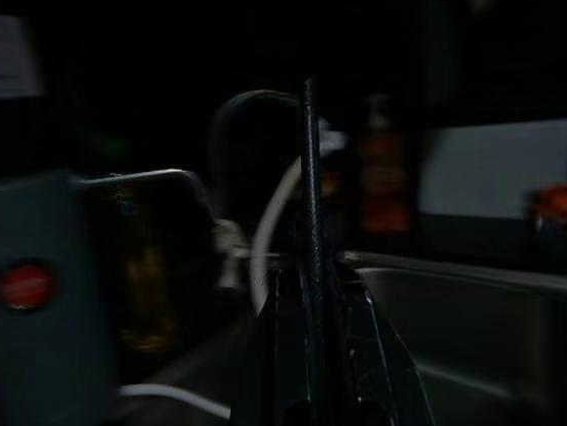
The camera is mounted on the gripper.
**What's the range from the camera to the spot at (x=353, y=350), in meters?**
0.071

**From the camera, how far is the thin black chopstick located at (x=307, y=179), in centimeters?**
10.9

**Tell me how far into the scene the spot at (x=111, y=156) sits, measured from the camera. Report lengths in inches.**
19.6

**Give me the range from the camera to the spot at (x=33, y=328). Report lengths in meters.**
0.340

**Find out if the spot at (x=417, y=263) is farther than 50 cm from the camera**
Yes

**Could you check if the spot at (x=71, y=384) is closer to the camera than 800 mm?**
Yes

